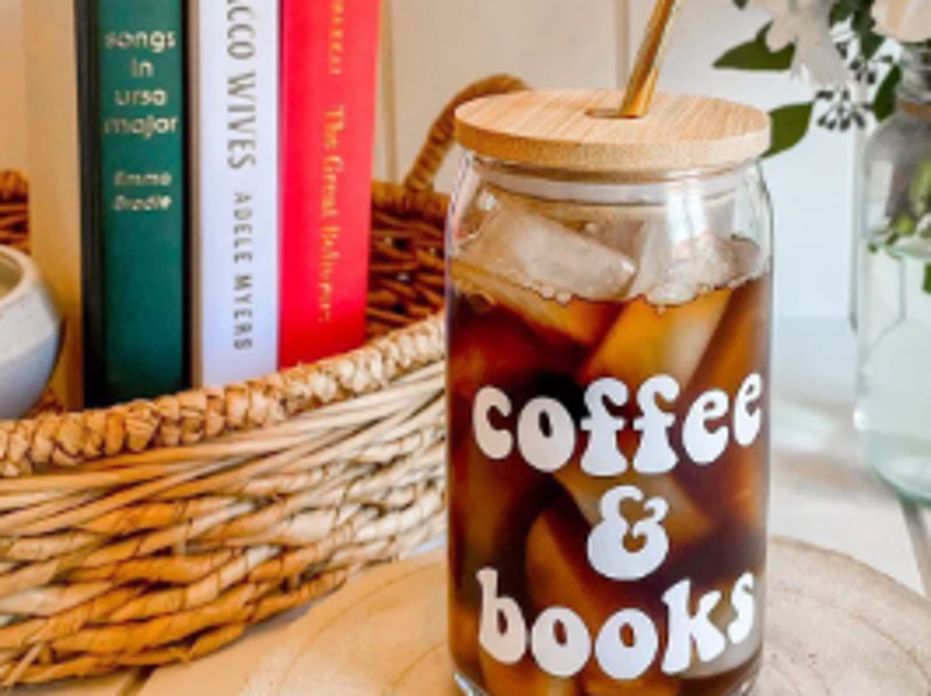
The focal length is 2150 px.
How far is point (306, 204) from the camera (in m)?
0.731
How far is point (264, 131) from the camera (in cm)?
71.8
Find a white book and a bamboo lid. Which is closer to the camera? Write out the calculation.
White book: pixel (236, 110), depth ≈ 71.1 cm
Bamboo lid: pixel (610, 138), depth ≈ 51.8 cm
Comparison: 51.8 < 71.1
Closer: bamboo lid
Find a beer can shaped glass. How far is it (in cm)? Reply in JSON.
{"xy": [610, 414], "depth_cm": 53.1}
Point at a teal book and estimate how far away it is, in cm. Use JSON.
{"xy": [131, 106], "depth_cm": 70.2}
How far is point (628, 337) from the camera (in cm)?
53.1
